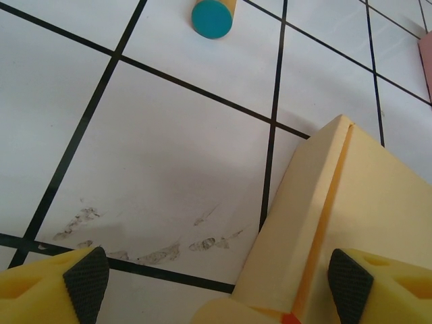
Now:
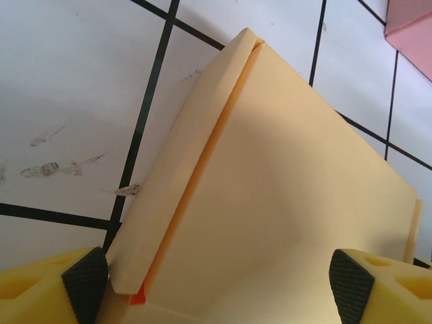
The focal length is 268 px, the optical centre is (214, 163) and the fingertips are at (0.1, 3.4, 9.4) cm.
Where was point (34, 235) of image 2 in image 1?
[200, 301]
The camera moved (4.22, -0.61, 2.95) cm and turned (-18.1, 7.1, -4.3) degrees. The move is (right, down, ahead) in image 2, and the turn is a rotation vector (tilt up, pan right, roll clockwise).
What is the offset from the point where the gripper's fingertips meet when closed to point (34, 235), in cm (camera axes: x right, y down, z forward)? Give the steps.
Same point in image 1: (200, 301)
Lens distortion: small
Corrected for the turn = (200, 301) rotated by (18.1, -7.1, 4.3) degrees = (163, 205)
Shift in x = 163 − 34 = 129 px
Pixels from centre = 163 − 214 = -51 px
Depth = (focal length × move right − pixels from centre × move ahead) ÷ shift = (268 × 4.22 − (-51) × 2.95) ÷ 129 = (1130.96 − (-150.45)) ÷ 129 = 1281.41 ÷ 129 = 9.9 cm
Right of the camera = (x − centre x) × depth ÷ focal length = (34 − 214) × 9.9 ÷ 268 = -6.6 cm
Down from the camera = (y − centre y) × depth ÷ focal length = (235 − 163) × 9.9 ÷ 268 = 2.7 cm
Offset = (right, down, depth) − fingertips = (-6.6, 2.7, 9.9) − (0.1, 3.4, 9.4) = (-6.7, -0.7, 0.5) cm
Would the fingertips close on that exact spot? no
